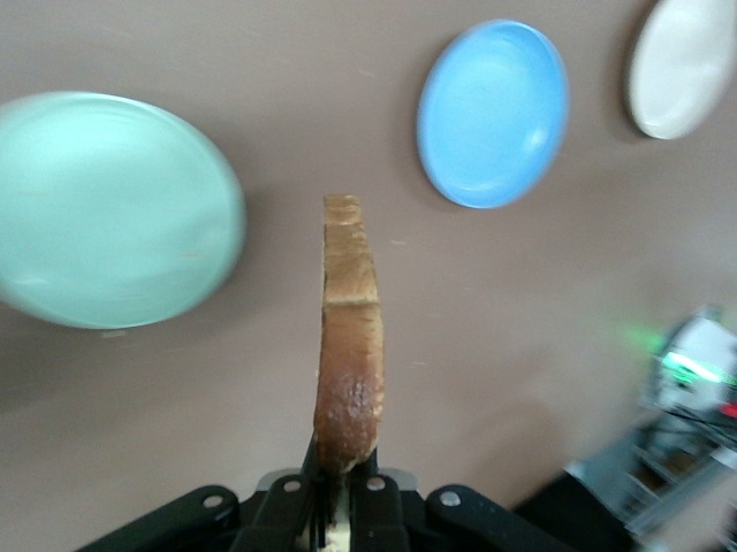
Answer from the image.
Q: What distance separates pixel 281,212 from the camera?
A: It's 45.7 centimeters away.
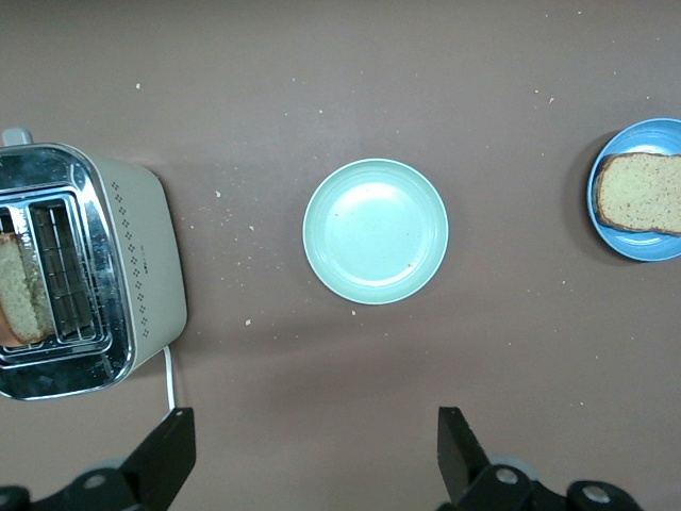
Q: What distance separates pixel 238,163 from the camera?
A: It's 57.0 centimeters away.
